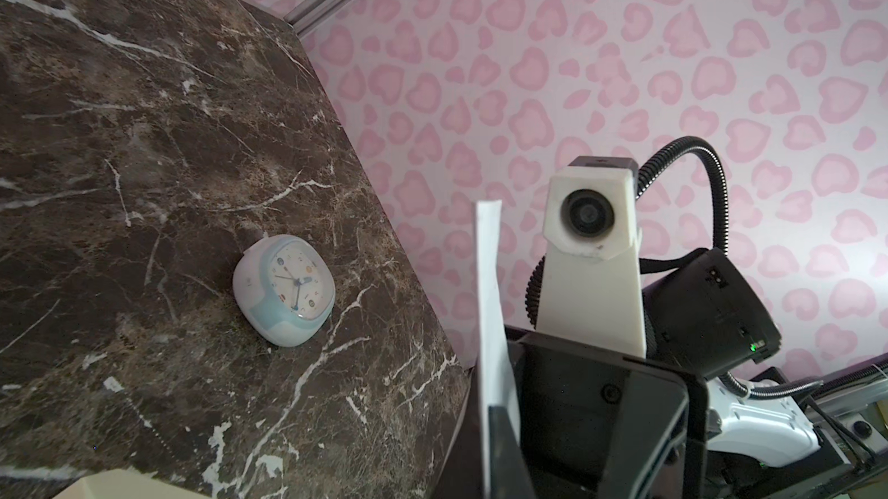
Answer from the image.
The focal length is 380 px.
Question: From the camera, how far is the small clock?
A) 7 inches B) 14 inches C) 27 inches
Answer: B)

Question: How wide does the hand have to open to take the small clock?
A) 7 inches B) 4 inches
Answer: B)

